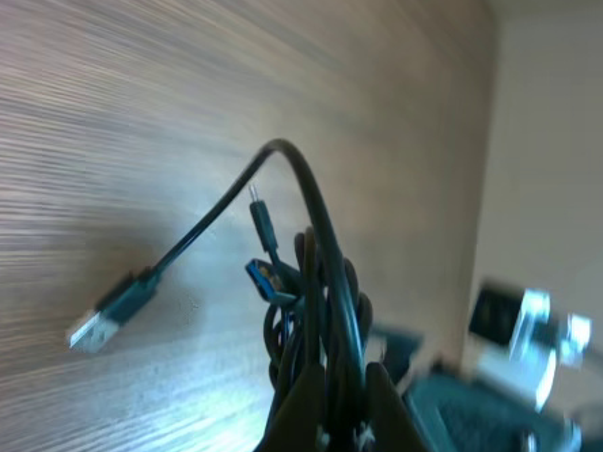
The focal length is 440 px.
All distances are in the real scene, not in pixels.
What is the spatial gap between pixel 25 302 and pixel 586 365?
790 millimetres

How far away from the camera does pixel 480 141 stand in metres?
0.75

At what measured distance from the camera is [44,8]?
22.9cm

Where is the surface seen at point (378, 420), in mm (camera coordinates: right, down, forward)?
(12, 30, 66)

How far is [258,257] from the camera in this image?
1.190ft

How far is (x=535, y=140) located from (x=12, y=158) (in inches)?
30.33

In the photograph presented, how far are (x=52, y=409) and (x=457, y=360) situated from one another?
0.71m

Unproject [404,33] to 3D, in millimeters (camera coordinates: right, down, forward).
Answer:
(120, -224, 503)

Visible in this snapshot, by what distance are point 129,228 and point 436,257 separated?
1.619 ft

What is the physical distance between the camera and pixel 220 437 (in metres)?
0.35

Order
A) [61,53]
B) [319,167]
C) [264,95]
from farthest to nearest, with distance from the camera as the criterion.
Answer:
[319,167]
[264,95]
[61,53]

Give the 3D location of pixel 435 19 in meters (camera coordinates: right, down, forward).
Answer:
(0.176, -0.270, 0.561)

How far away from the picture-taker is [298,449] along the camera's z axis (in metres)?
0.06

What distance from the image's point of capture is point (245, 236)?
350 mm

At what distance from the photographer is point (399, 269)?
566 mm

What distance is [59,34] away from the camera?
0.23 meters

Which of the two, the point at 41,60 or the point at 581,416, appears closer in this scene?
the point at 41,60

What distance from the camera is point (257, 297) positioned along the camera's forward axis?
1.205 feet

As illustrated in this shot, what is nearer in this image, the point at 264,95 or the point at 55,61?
the point at 55,61

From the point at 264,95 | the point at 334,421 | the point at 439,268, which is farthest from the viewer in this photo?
the point at 439,268

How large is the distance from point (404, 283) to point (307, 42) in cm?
33.7

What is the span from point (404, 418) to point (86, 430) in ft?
0.87

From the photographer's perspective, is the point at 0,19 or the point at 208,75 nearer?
the point at 0,19
